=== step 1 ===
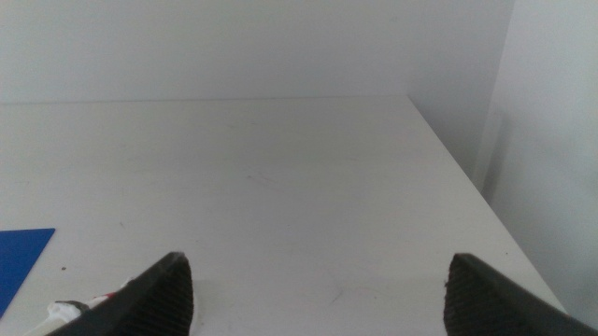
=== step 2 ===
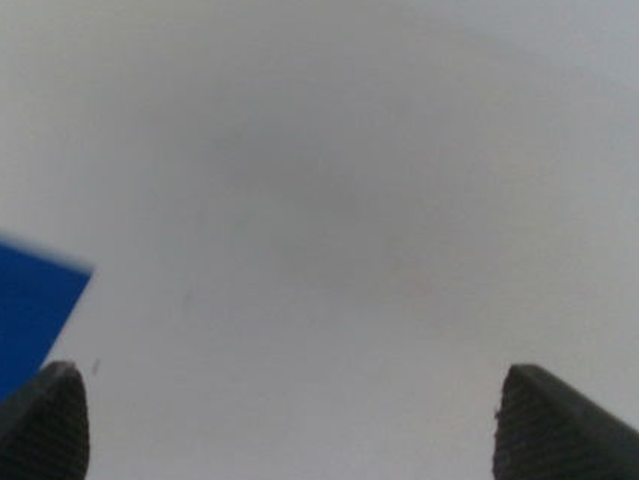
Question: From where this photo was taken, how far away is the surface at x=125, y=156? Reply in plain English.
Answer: The camera is 435 mm from the surface at x=125, y=156.

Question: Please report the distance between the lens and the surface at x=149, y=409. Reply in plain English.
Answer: Estimated at 349 mm.

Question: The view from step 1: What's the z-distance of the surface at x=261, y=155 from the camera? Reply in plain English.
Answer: Its depth is about 493 mm.

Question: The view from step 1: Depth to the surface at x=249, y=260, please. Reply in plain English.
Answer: It's about 344 mm away.

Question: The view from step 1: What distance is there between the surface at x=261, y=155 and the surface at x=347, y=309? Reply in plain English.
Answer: 235 mm

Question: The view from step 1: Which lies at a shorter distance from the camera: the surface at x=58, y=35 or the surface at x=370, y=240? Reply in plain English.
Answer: The surface at x=370, y=240 is nearer the lens.

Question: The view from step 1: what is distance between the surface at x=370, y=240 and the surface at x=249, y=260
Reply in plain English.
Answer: Approximately 107 mm.

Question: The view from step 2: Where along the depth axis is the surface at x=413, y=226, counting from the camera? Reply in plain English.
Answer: That's 456 mm.

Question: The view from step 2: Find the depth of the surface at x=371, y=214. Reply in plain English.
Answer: 455 mm from the camera.

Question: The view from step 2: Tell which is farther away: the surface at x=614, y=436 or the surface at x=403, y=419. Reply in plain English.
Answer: The surface at x=403, y=419 sits farther back.

